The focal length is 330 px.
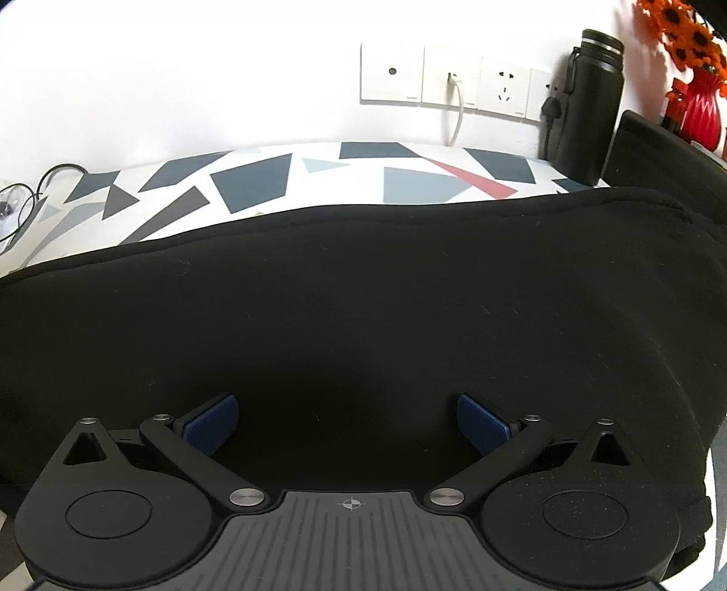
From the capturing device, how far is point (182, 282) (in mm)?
168

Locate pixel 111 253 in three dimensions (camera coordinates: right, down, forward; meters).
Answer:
(-0.154, -0.040, 0.183)

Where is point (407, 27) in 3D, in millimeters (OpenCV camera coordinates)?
(83, -379, 326)

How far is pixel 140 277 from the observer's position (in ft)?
0.56

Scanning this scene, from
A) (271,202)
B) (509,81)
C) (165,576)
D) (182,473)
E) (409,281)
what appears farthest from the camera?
(509,81)

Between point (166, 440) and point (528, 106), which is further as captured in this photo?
point (528, 106)

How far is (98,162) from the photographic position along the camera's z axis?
1.401 ft

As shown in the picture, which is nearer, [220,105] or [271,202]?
[271,202]

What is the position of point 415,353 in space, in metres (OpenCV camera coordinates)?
(0.030, 0.017, 0.145)

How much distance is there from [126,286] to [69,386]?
6.6 cm

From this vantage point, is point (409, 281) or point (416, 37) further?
point (416, 37)

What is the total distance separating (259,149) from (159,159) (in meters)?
0.17

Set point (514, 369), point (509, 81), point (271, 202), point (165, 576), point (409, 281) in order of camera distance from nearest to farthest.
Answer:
point (165, 576)
point (514, 369)
point (409, 281)
point (271, 202)
point (509, 81)

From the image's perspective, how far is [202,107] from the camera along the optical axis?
396 millimetres

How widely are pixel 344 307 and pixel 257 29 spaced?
424 millimetres

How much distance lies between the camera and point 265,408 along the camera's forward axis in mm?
128

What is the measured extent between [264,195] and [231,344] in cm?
22.2

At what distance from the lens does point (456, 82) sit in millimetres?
371

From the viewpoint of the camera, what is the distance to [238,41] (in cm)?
33.1

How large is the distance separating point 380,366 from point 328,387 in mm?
24

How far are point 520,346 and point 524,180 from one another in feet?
1.05

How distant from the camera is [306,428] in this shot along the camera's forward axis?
0.410ft

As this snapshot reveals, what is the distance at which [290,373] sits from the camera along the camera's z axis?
13.9 centimetres
